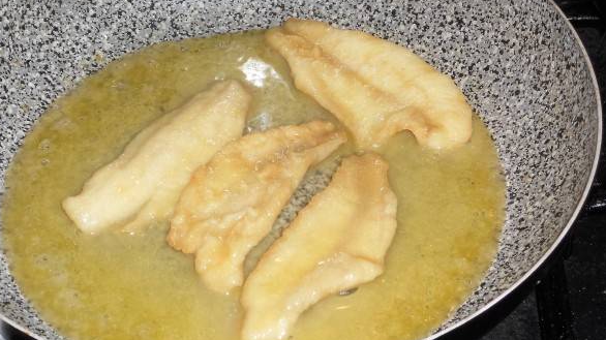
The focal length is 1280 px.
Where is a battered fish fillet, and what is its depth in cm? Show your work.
Pixel: (373, 85)
Opposite edges: (268, 33), (471, 132)
Apparent size = √((471 - 268)² + (132 - 33)²) = 226 px
Physical size ≈ 10.3 cm
Distance = focal length · physical size / apparent size = 1280 · 10.3 / 226 = 58.3 cm
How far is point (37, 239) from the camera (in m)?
0.55
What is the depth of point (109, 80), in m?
0.61
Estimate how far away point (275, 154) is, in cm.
55.9
